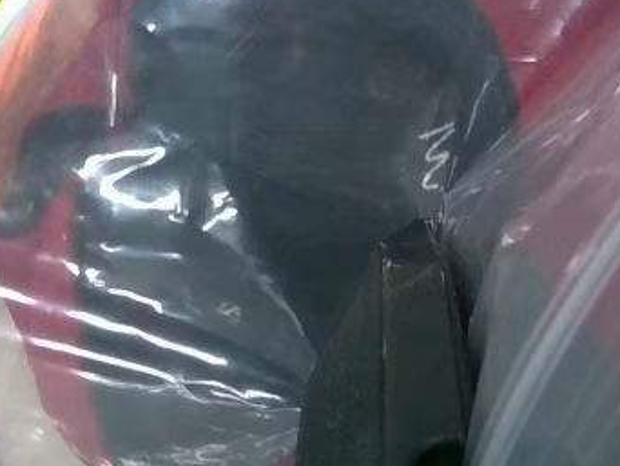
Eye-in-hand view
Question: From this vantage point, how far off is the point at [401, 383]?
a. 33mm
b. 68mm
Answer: b. 68mm

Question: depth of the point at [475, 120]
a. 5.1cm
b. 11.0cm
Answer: b. 11.0cm

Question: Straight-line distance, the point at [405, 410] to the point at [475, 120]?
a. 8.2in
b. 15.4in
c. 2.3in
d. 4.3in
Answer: c. 2.3in

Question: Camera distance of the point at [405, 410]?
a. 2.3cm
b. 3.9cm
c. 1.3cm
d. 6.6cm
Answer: d. 6.6cm

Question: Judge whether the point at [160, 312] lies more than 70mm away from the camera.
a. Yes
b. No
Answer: a. Yes

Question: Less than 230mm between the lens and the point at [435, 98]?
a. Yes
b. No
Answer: a. Yes

